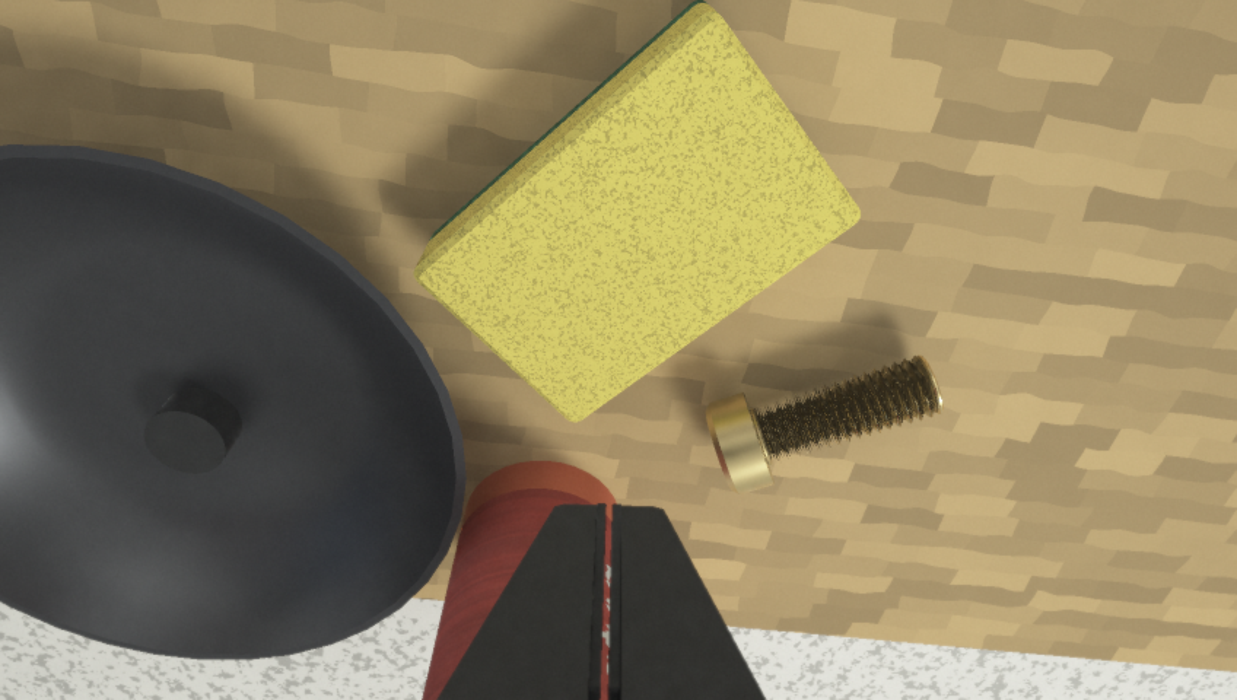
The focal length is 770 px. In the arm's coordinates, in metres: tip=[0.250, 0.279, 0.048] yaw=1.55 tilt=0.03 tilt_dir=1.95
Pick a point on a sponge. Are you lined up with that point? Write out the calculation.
Sponge: at (638, 219)
Spot straight below the gripper: (606, 223)
Offset right in the image ≈ 0.008 m
Offset up in the image ≈ 0.001 m
Image right, in the arm's axes = (cos(yaw), sin(yaw)) = (cos(1.55), sin(1.55)) = (0.021, 1.000)
Image up, in the arm's axes = (-sin(yaw), cos(yaw)) = (-1.000, 0.021)
Move = offset right × image right + offset up × image up = 0.008 × (0.021, 1.000) + 0.001 × (-1.000, 0.021) = (-0.001, 0.008) m
Goal = tip + move = (0.250, 0.279) + (-0.001, 0.008) = (0.249, 0.287) m
Distance to move = √((-0.001)² + 0.008²) = 0.008 m
Lined up (within 0.02 m)? 0.008 < 0.02, so yes
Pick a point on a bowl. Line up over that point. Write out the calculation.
Bowl: at (241, 327)
Spot straight below the gripper: (606, 223)
Offset right in the image ≈ -0.112 m
Offset up in the image ≈ -0.045 m
Image right, in the arm's axes = (cos(yaw), sin(yaw)) = (cos(1.55), sin(1.55)) = (0.021, 1.000)
Image up, in the arm's axes = (-sin(yaw), cos(yaw)) = (-1.000, 0.021)
Move = offset right × image right + offset up × image up = -0.112 × (0.021, 1.000) + (-0.045) × (-1.000, 0.021) = (0.043, -0.113) m
Goal = tip + move = (0.250, 0.279) + (0.043, -0.113) = (0.293, 0.166) m
Distance to move = √(0.043² + (-0.113)²) = 0.121 m
Lined up already (within 0.02 m)? 0.121 ≥ 0.02, so no
